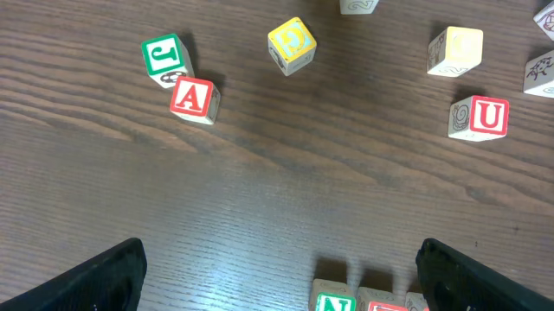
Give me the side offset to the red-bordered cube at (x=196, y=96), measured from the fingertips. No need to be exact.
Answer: left: 6cm
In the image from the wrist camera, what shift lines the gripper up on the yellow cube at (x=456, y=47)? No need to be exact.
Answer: right: 14cm, then up: 5cm
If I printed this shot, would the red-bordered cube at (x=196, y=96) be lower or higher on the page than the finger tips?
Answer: higher
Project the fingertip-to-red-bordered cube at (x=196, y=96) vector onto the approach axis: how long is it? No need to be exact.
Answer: 15cm
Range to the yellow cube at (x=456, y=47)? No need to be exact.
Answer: 23cm
